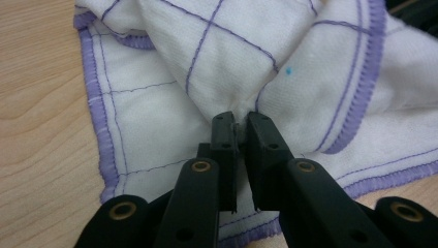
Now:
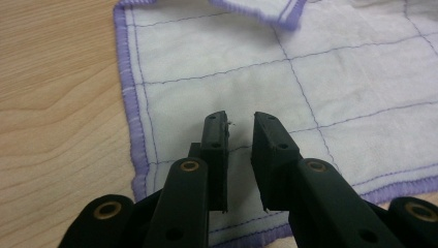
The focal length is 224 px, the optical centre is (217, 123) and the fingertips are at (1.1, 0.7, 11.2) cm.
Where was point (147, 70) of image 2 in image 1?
[114, 79]
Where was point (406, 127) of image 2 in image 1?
[374, 123]
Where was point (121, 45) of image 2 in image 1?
[87, 57]
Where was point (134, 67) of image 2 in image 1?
[101, 77]
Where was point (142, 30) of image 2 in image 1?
[107, 39]
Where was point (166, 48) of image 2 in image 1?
[133, 55]
